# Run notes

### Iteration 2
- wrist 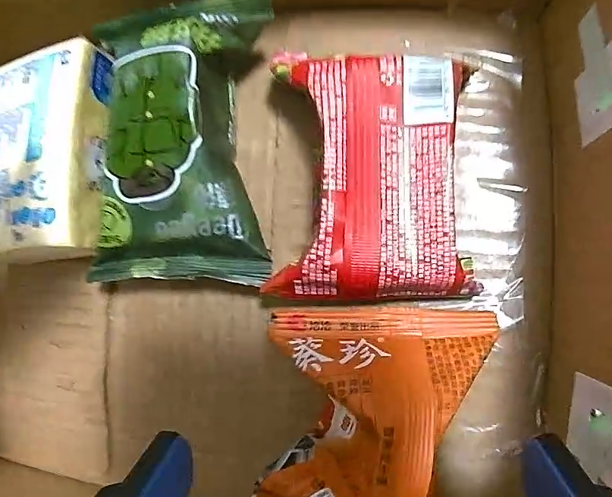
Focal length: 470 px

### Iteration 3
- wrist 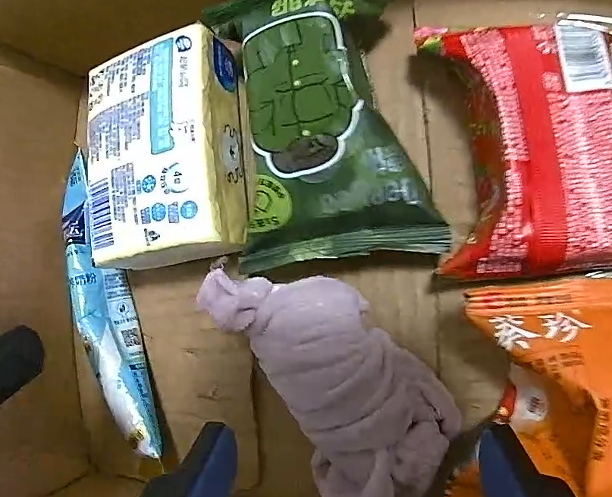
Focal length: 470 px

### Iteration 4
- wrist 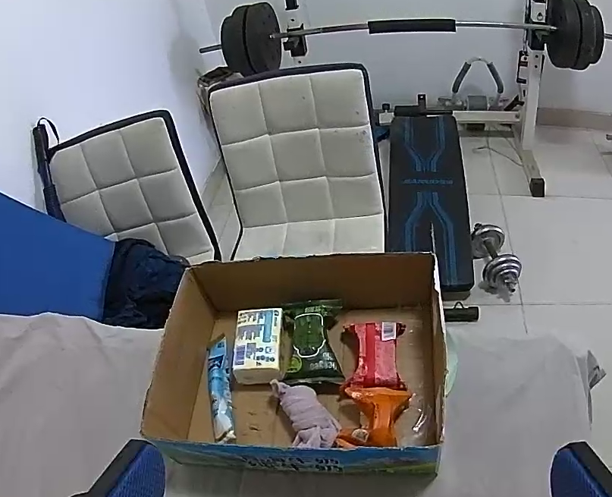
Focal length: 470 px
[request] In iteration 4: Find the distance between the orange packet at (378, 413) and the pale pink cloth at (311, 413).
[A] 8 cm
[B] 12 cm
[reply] [A] 8 cm
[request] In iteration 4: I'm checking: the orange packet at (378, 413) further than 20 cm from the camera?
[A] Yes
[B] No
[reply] [A] Yes
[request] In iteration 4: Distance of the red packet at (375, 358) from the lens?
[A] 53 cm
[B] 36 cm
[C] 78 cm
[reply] [A] 53 cm
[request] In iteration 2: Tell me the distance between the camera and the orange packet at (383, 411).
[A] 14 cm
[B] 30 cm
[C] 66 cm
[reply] [A] 14 cm
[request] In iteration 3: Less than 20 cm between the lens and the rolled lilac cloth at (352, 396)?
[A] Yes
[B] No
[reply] [A] Yes
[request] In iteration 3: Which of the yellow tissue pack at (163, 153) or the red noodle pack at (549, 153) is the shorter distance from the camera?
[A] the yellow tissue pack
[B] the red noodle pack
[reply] [B] the red noodle pack
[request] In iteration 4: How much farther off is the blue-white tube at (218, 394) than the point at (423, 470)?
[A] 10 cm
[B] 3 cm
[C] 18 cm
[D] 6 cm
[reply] [A] 10 cm
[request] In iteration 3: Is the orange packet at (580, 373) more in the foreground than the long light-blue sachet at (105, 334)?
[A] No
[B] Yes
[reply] [B] Yes
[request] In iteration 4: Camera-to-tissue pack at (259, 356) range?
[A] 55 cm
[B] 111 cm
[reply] [A] 55 cm
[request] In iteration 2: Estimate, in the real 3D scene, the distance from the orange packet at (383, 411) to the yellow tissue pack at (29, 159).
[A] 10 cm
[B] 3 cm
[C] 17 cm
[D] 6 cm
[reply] [C] 17 cm
